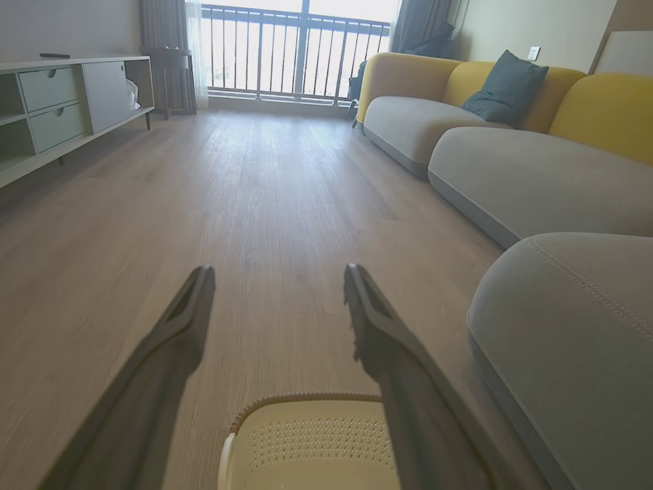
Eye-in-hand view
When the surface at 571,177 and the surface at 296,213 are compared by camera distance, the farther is the surface at 296,213.
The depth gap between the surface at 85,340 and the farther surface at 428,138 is 1.10 m.
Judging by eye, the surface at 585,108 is 1.50 m from the camera.
